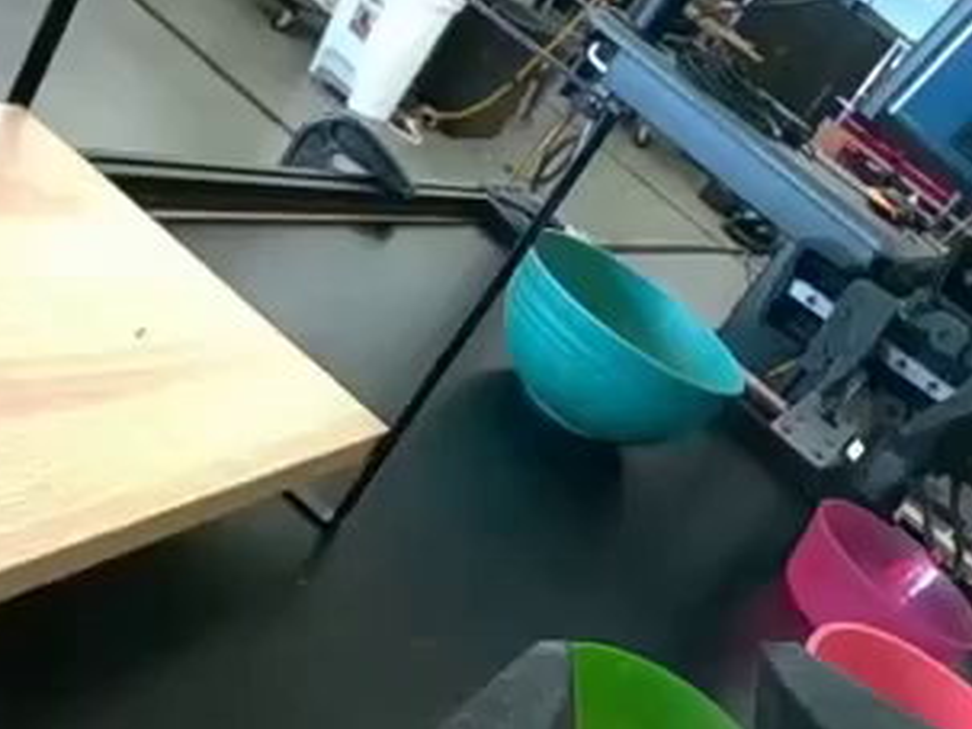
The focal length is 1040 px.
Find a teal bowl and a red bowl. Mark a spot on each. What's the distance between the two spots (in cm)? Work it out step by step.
Teal bowl: at (623, 367), depth ≈ 53.6 cm
Red bowl: at (854, 640), depth ≈ 41.7 cm
Difference in the image plane ≈ 15.2 cm
Depth difference = 53.6 − 41.7 = 11.9 cm
Distance = √(difference in the image plane² + depth difference²) = √(15.2² + 11.9²) = 19.3 cm
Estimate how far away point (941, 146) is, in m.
1.059
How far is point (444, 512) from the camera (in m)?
0.450
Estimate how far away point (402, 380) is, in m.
0.522
